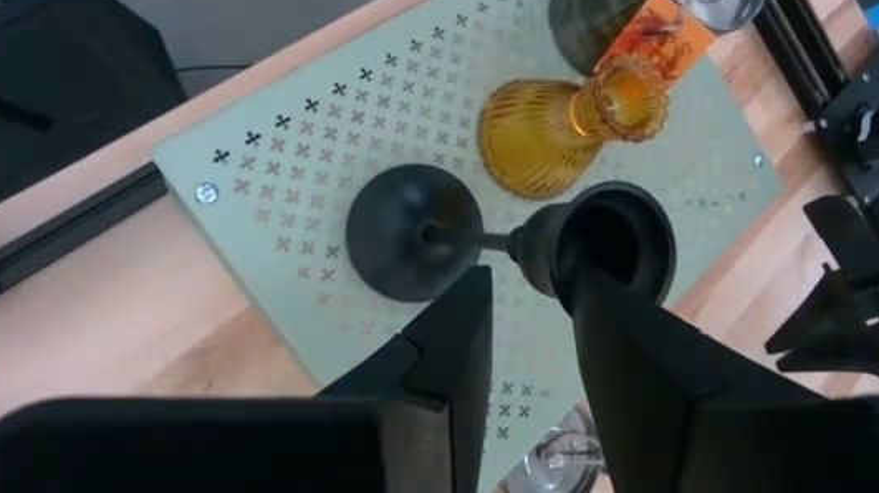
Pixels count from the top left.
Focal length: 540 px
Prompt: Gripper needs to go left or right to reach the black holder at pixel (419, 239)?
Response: left

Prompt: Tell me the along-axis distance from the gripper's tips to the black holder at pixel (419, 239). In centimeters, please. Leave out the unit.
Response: 14.3

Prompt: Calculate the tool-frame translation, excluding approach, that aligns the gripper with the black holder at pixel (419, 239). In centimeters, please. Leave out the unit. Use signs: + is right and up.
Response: (-4.3, -5.2)

